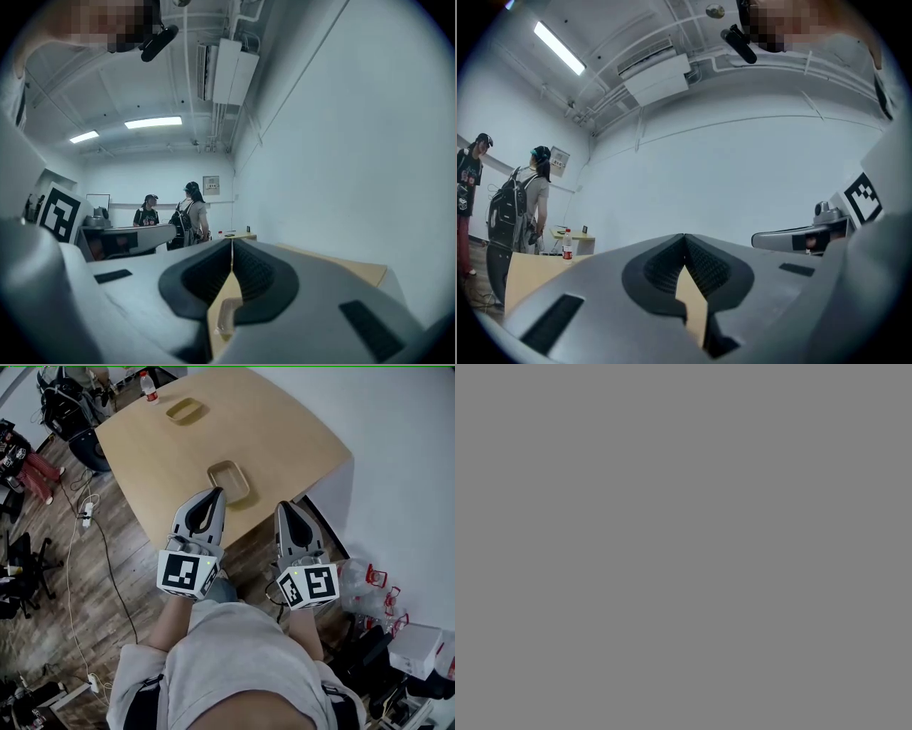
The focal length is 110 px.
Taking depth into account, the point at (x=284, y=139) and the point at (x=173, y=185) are 302 centimeters apart.
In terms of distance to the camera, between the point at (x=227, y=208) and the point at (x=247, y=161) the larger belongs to the point at (x=227, y=208).
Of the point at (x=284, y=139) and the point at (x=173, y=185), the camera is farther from the point at (x=173, y=185).
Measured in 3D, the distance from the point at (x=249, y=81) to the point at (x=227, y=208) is 292 centimeters.
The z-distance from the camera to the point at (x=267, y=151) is 144 centimeters.
